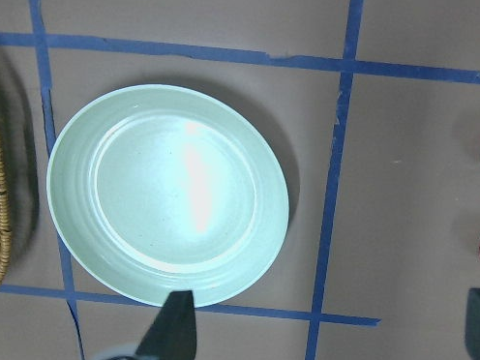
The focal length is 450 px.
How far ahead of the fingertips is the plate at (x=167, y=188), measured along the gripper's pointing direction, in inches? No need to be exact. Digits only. 9
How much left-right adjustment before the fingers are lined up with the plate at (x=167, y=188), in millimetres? left 126
